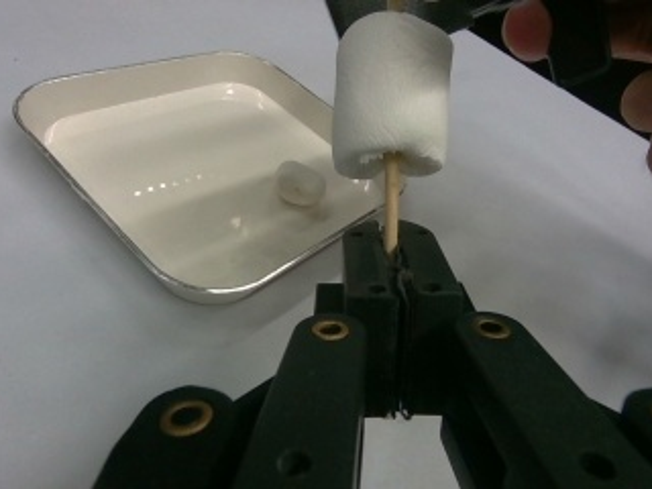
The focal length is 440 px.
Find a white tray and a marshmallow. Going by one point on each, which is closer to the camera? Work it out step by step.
White tray: at (94, 86), depth ≈ 22.6 cm
Marshmallow: at (392, 94), depth ≈ 10.1 cm
Compare the depths: 10.1 < 22.6
Closer: marshmallow
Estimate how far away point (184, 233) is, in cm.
19.6
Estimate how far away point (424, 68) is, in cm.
10.3
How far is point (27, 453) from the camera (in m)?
0.128
